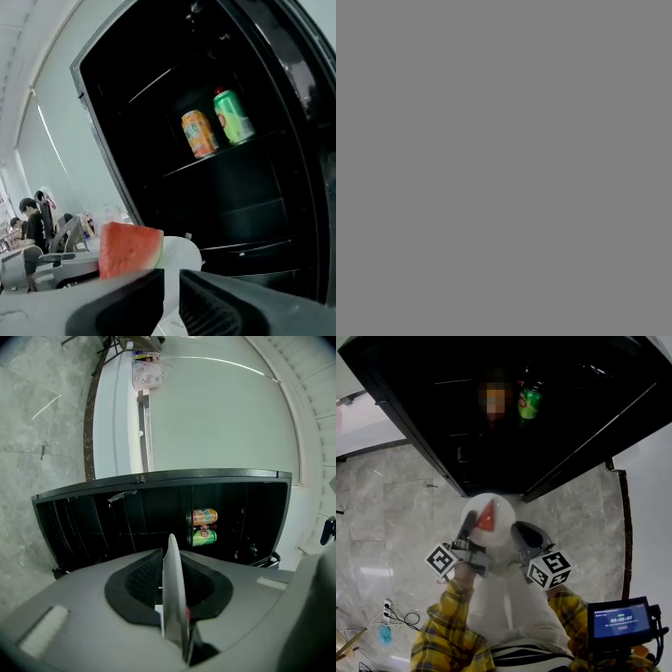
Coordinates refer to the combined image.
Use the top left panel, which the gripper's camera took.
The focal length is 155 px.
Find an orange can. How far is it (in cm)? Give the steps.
Location: (197, 133)
Edges: (187, 138), (212, 127)
Span in pixels = √((212 − 187)² + (138 − 127)²) = 27 px
Physical span ≈ 6.3 cm
Depth = focal length × physical span / span in pixels = 155 × 6.3 / 27 = 36.2 cm
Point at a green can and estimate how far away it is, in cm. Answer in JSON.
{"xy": [232, 116], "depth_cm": 28.7}
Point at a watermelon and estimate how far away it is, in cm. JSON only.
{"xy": [129, 247], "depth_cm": 15.6}
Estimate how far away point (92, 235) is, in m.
1.393
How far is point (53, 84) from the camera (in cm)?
122.5
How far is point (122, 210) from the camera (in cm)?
132.5
